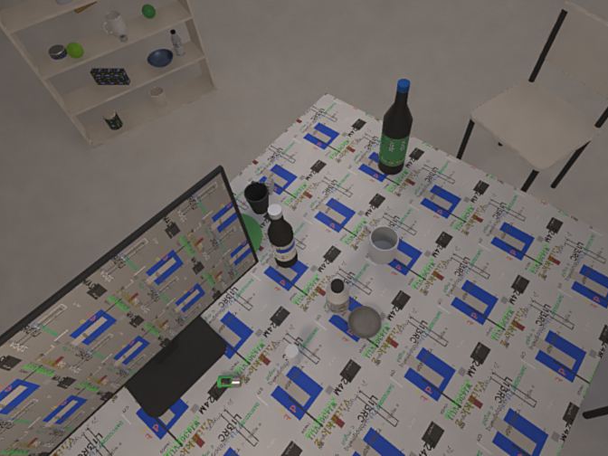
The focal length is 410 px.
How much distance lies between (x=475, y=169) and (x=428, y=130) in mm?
1392

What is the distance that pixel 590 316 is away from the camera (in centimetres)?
95.3

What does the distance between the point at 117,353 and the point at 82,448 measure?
28.0 cm

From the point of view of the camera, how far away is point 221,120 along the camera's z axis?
2.67m

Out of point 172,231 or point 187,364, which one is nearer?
point 172,231

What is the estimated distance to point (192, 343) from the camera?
98.5cm

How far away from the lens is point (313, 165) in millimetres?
1247

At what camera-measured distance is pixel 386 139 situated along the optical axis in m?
1.09

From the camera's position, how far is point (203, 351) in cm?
97.3

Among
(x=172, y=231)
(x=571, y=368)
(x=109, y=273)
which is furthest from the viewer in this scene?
(x=571, y=368)

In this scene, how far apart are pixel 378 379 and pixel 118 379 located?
547 millimetres

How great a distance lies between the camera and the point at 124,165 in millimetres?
2530

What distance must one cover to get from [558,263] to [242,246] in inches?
30.97

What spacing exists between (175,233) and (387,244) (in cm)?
57.6

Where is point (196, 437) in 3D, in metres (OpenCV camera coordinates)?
(-0.228, 0.445, 0.890)

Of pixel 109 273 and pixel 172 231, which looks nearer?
pixel 109 273

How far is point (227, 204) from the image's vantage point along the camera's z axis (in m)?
0.78

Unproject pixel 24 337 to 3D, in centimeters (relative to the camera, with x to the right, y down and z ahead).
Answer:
(-39.6, 15.6, 60.2)

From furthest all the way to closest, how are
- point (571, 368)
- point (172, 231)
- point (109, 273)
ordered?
1. point (571, 368)
2. point (172, 231)
3. point (109, 273)

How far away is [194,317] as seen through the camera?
93.6cm

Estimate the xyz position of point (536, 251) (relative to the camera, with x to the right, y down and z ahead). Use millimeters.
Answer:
(598, 59, 1048)

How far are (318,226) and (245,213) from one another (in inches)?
8.35
